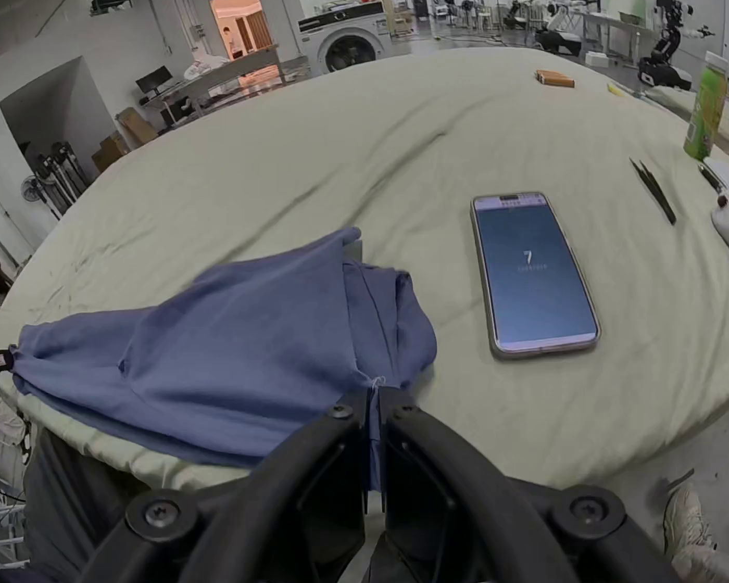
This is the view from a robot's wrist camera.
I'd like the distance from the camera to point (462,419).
It's 15.6 centimetres away.
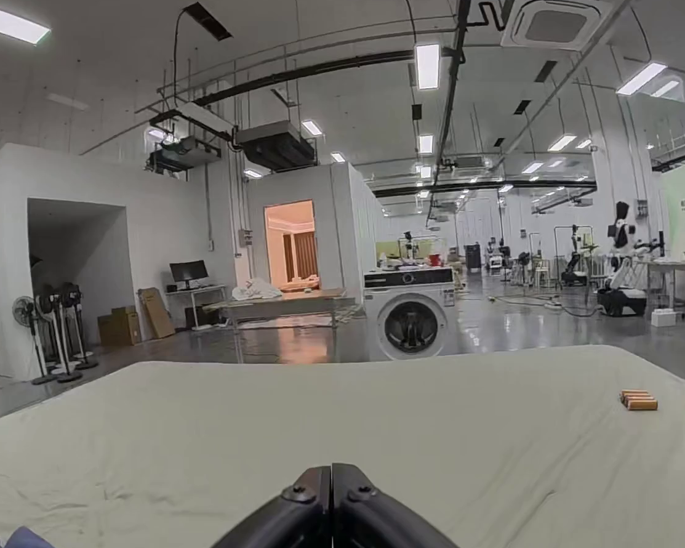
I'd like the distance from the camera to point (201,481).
It's 51.2 centimetres away.
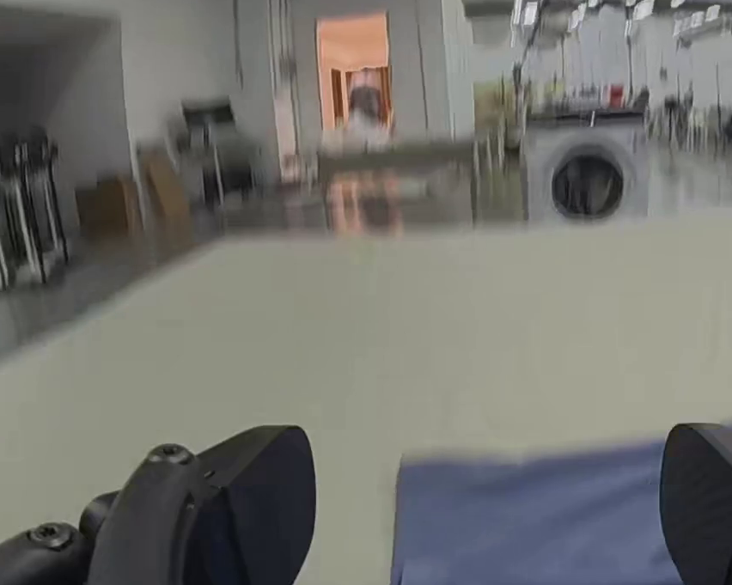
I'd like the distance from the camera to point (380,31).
It's 655.6 centimetres away.
